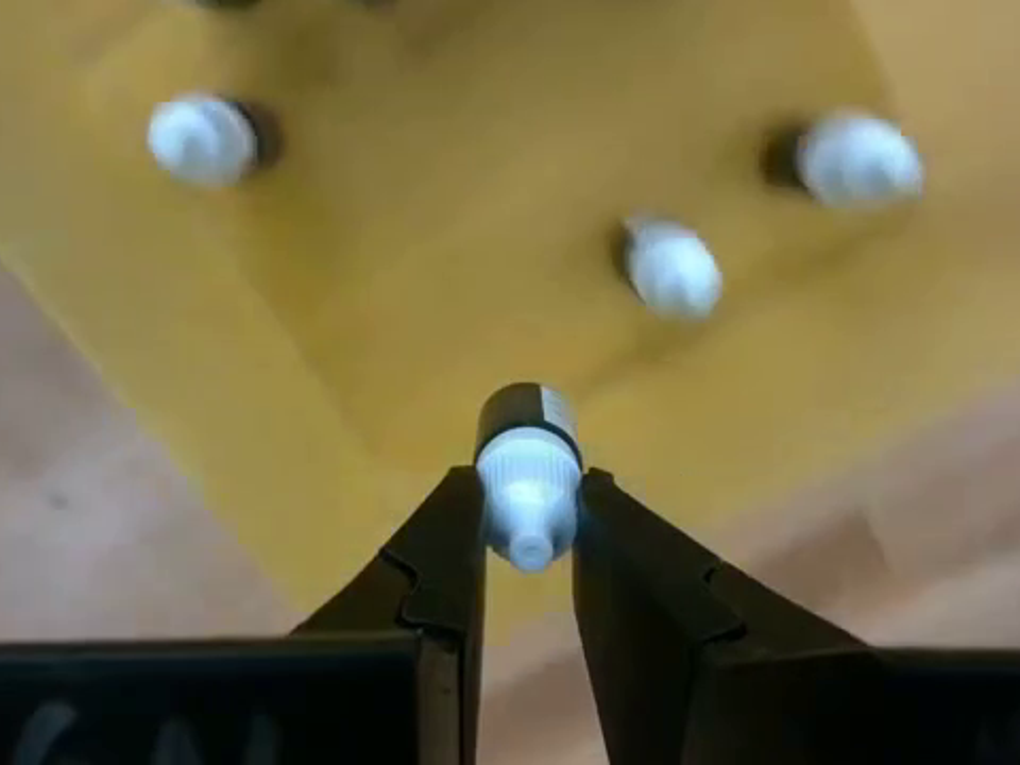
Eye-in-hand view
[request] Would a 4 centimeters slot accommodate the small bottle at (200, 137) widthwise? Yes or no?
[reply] Yes.
